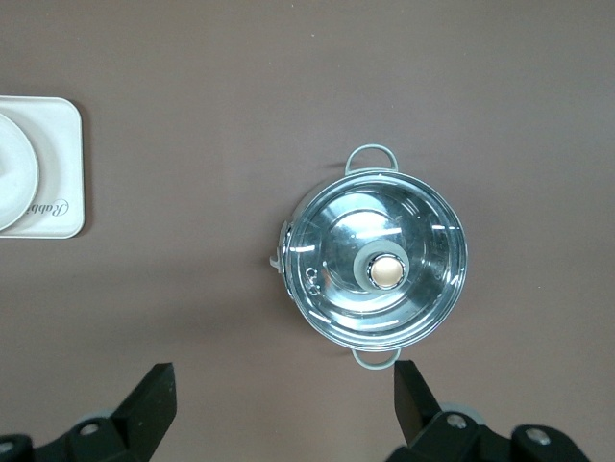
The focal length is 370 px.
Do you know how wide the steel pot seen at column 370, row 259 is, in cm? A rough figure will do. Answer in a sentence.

For the steel pot seen at column 370, row 259, the width is 25 cm.

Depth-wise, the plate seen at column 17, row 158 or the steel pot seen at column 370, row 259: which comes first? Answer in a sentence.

Depth-wise, of the plate seen at column 17, row 158 and the steel pot seen at column 370, row 259, the nearer is the steel pot.

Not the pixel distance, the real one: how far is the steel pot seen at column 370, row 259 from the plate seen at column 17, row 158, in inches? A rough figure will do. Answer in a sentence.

The estimated distance from the plate seen at column 17, row 158 to the steel pot seen at column 370, row 259 is 23 in.

